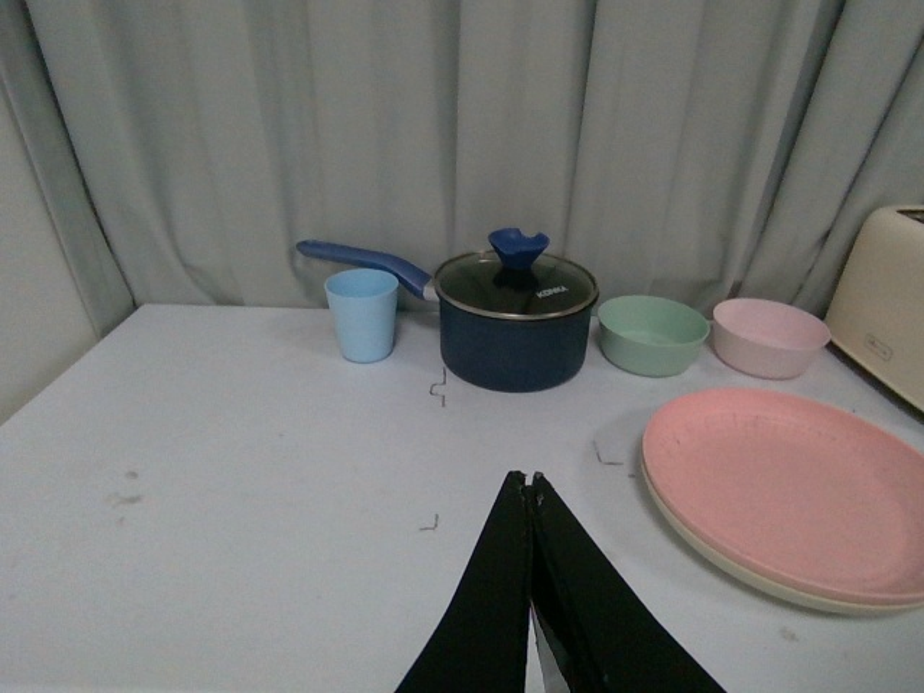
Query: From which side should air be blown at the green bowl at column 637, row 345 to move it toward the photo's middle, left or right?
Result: Right.
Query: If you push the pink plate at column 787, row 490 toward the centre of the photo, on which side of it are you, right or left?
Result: Right.
